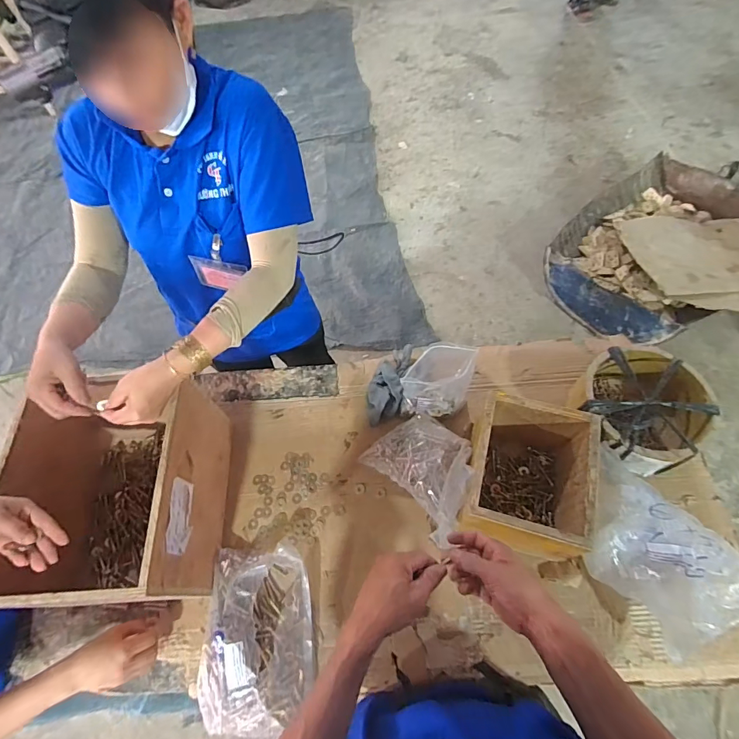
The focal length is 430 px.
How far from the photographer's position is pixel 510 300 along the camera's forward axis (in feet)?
6.069

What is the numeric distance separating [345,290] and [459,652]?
58.45 inches

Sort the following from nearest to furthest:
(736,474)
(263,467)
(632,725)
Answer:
(632,725), (263,467), (736,474)

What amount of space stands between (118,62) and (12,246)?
2.348 metres

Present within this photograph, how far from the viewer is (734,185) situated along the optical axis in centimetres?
170.0

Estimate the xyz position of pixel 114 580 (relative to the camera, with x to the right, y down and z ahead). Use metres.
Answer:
(-0.440, 0.364, 0.736)

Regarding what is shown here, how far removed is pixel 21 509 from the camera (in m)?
0.572

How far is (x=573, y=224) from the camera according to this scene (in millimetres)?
1787

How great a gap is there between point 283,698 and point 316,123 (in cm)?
253.2

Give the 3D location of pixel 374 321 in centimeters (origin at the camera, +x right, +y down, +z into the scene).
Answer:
(2.2, -20.8, 186.3)

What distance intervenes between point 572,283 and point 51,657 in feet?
5.997

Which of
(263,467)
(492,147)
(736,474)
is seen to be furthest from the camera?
(492,147)

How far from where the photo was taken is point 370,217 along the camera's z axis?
2.099 m

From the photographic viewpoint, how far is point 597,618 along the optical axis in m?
0.682

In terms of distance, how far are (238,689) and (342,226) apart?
1883 millimetres

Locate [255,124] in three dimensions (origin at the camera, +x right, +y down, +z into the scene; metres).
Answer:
(-0.164, -0.352, 0.614)

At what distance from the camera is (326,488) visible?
809 mm

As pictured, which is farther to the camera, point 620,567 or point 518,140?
point 518,140

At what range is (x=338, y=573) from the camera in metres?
0.743

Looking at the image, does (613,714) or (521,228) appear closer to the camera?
(613,714)

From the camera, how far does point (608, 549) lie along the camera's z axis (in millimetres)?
664

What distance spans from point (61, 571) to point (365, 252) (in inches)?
65.12
